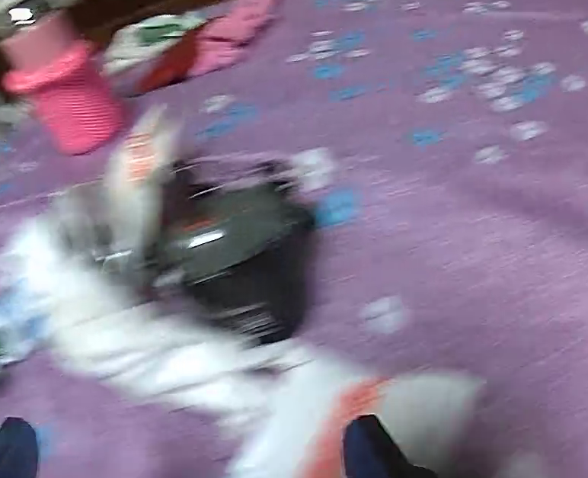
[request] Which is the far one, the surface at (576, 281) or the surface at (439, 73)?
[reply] I think the surface at (439, 73).
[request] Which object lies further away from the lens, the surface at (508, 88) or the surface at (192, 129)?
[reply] I think the surface at (192, 129).
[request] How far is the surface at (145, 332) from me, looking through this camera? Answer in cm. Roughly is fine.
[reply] I'd estimate 18 centimeters.
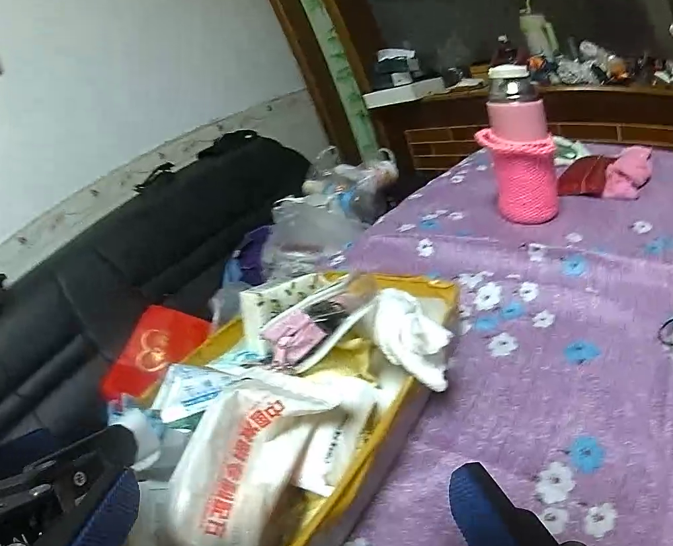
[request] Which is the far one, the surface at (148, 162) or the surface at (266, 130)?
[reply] I think the surface at (266, 130).
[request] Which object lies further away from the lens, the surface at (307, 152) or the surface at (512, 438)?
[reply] I think the surface at (307, 152).
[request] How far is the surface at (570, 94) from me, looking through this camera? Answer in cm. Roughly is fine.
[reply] I'd estimate 96 centimeters.
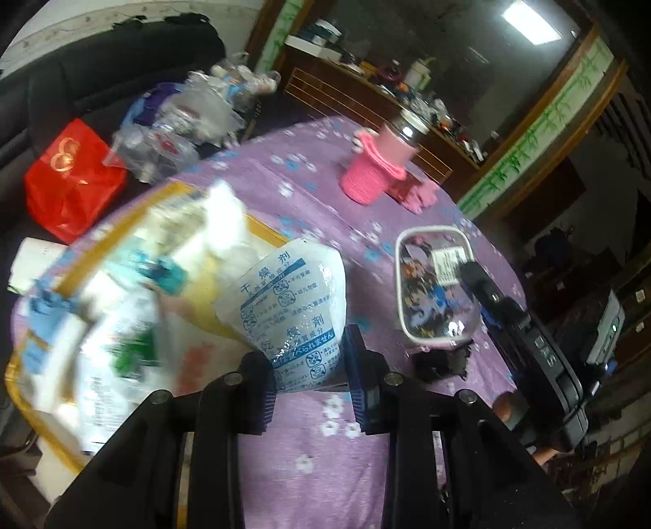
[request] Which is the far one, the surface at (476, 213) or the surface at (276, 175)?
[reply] I think the surface at (476, 213).
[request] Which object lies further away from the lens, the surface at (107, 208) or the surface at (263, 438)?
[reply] I think the surface at (107, 208).
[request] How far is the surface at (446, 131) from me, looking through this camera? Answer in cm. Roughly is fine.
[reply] I'd estimate 98 centimeters.
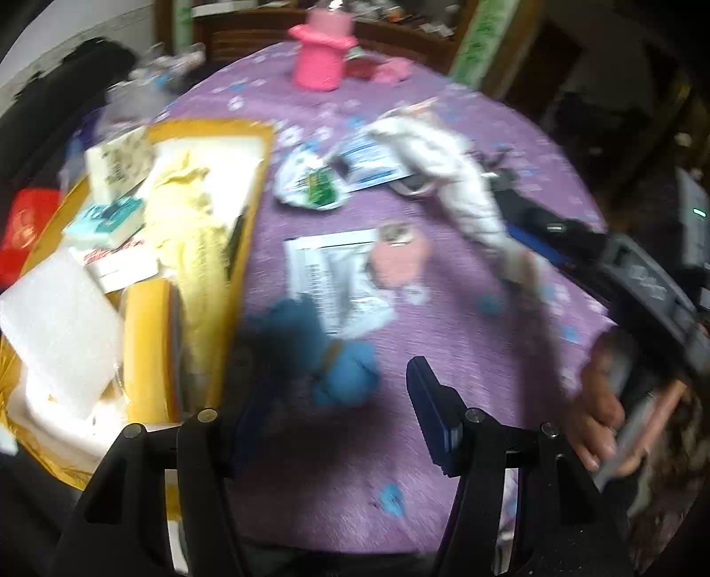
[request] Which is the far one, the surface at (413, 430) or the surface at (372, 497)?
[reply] I think the surface at (413, 430).
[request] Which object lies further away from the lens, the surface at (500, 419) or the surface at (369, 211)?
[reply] I think the surface at (369, 211).
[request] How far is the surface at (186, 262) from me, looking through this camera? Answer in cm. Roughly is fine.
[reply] I'd estimate 14 centimeters.
